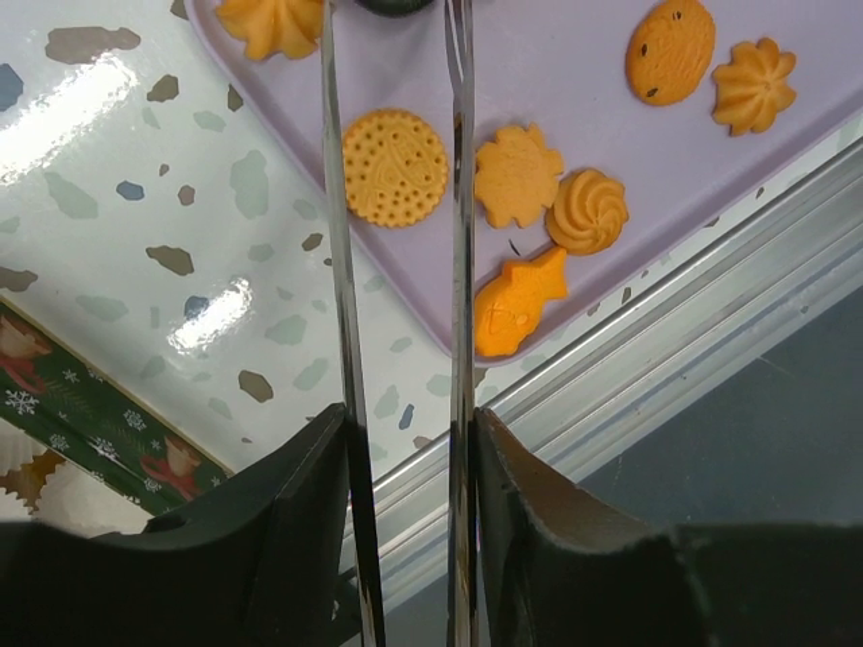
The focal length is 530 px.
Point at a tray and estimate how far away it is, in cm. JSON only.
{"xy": [549, 57], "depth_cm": 22.3}
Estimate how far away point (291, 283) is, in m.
0.239
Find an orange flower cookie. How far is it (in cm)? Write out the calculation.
Position in the image: (753, 93)
Edges: (752, 44), (756, 133)
Span in pixels = √((756 - 752)² + (133 - 44)²) = 89 px
Real span ≈ 4.0 cm
Depth = focal length × real span / span in pixels = 530 × 4.0 / 89 = 23.8 cm
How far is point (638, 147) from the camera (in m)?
0.250
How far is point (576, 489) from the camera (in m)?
0.087
